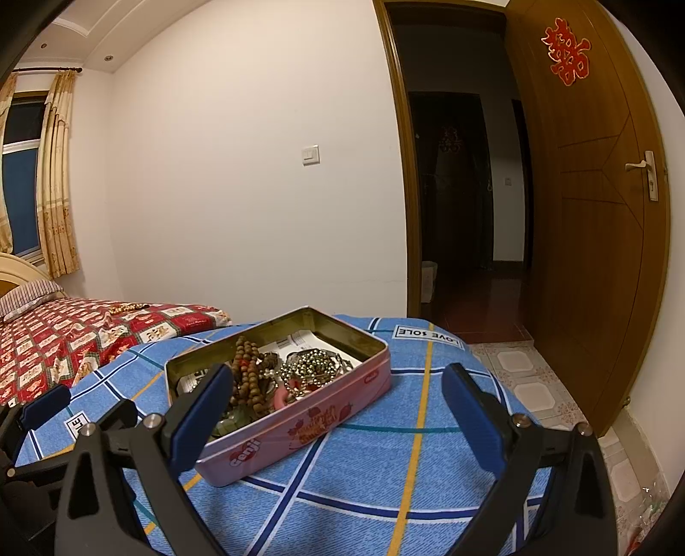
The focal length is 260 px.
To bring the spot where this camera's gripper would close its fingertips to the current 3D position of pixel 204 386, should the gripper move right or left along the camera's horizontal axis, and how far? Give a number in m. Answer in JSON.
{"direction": "left", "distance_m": 0.049}

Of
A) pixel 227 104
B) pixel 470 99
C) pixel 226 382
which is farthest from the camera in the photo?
pixel 470 99

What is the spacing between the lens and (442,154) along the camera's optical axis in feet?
7.435

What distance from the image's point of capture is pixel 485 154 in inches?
84.88

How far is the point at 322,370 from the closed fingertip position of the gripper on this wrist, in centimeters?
13.3

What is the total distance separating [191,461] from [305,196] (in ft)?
4.216

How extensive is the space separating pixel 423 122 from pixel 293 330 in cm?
277.8

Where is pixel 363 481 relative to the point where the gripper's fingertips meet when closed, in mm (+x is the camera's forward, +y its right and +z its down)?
(19, 19, 96)

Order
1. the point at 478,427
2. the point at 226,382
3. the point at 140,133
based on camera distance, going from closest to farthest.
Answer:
the point at 478,427
the point at 226,382
the point at 140,133

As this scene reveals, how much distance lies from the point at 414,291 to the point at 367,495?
1.216 meters

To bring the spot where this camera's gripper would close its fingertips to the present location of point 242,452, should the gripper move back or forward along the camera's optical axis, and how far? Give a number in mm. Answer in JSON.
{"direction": "forward", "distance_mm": 22}

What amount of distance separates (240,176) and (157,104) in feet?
3.362

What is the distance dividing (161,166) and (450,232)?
266.4 cm

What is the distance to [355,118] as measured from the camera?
1.045 metres

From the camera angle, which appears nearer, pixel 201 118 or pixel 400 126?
pixel 400 126

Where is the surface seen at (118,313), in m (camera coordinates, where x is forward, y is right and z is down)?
(0.539, -0.592, 0.058)

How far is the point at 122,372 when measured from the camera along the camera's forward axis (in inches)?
10.56

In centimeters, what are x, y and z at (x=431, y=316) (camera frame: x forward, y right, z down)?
(173.8, 67.5, 17.1)

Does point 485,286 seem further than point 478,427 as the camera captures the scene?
Yes

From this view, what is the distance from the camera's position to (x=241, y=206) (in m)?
1.311

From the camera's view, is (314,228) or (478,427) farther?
(314,228)

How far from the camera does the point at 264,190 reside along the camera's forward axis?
4.130 feet

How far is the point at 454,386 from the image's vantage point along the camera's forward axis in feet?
0.300

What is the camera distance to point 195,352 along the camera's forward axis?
10.21 inches

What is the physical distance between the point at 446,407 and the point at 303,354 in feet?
0.506

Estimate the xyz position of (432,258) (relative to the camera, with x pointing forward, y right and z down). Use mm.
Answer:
(2651, 1047, -355)

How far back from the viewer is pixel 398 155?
42.16 inches
